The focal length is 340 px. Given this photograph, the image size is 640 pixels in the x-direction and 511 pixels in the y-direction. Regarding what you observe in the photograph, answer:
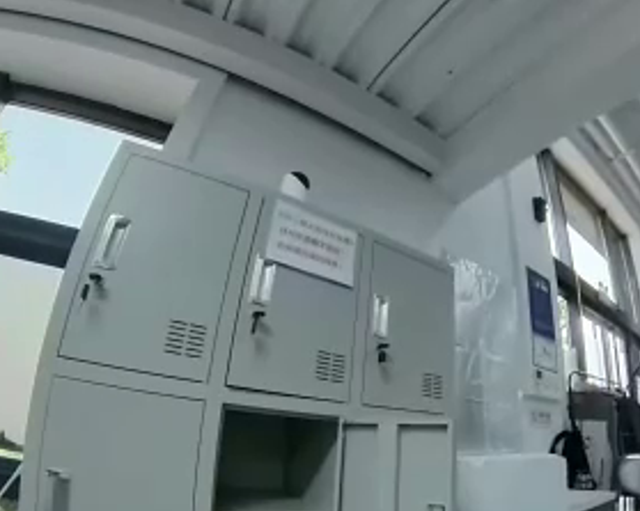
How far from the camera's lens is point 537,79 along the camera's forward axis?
1353 millimetres

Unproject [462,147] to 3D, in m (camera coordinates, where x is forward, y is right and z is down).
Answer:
(1.729, 0.704, -0.588)

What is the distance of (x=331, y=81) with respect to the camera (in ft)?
5.39

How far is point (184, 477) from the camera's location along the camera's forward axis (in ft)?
1.67

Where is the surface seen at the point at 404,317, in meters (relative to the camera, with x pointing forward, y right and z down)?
(0.842, 0.210, 0.151)

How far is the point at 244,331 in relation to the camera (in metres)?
0.66

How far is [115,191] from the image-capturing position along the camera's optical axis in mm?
682

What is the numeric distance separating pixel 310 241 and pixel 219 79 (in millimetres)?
1085

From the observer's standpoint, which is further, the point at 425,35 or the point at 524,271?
the point at 524,271

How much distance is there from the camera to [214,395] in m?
0.59

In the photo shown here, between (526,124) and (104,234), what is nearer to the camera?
(104,234)

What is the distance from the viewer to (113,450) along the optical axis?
48.8 centimetres

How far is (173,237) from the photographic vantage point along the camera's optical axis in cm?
69.3

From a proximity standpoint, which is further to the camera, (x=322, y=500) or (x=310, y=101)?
(x=310, y=101)

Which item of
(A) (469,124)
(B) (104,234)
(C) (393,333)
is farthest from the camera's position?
(A) (469,124)

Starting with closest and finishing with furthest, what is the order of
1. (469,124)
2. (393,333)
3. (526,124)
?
(393,333)
(526,124)
(469,124)

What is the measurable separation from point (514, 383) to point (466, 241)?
939 mm

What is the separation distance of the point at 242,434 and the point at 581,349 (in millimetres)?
3088

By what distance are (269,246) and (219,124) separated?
896mm

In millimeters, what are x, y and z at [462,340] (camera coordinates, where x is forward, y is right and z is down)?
(1042, 461, 267)

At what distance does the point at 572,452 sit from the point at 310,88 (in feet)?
8.27

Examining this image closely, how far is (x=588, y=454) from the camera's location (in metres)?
1.48

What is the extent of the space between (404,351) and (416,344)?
0.146 feet
